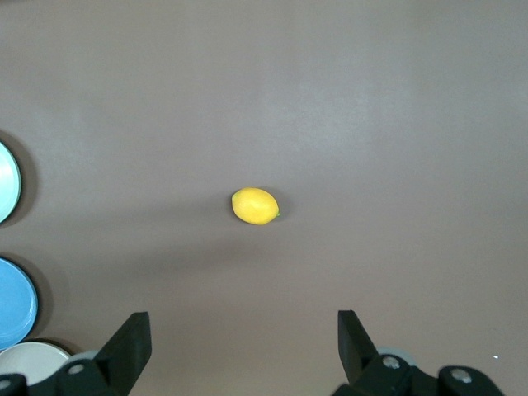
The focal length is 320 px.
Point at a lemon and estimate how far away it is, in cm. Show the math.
Location: (256, 206)
Edge pixels: (233, 206), (278, 206)
Apparent size = 278 − 233 = 45 px
Actual size ≈ 8.0 cm
Distance from the camera = focal length × actual size / apparent size = 320 × 8.0 / 45 = 56.9 cm
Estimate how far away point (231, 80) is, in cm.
57.2
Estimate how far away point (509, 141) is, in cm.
58.5
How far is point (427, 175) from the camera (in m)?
0.592
